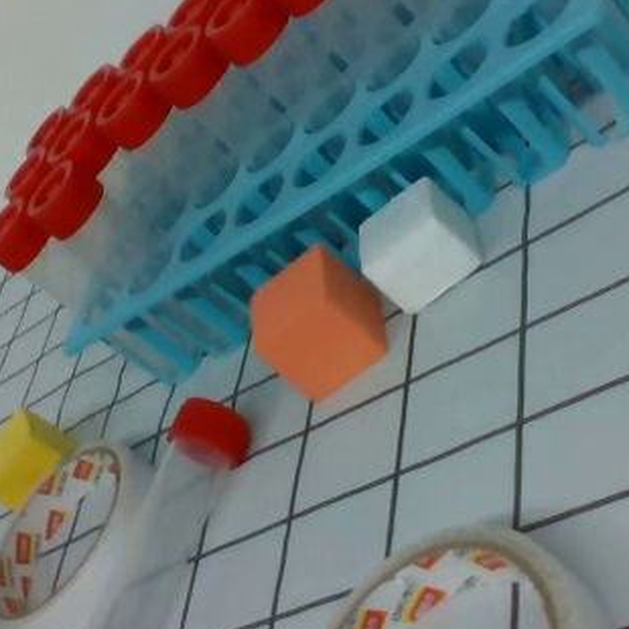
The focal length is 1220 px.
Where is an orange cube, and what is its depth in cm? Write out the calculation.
Position in the image: (317, 313)
Edge pixels: (273, 278), (364, 369)
Size in pixels = √((364 − 273)² + (369 − 278)²) = 129 px
Actual size ≈ 4.6 cm
Distance = focal length × actual size / size in pixels = 1220 × 4.6 / 129 = 43.5 cm
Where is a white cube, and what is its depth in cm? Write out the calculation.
Position in the image: (421, 250)
Edge pixels: (374, 280), (464, 211)
Size in pixels = √((464 − 374)² + (280 − 211)²) = 113 px
Actual size ≈ 4.0 cm
Distance = focal length × actual size / size in pixels = 1220 × 4.0 / 113 = 43.2 cm
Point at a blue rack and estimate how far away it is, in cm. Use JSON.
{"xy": [487, 108], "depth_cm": 41.7}
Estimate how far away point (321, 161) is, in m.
0.46
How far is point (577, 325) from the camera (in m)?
0.37
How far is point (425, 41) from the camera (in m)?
0.43
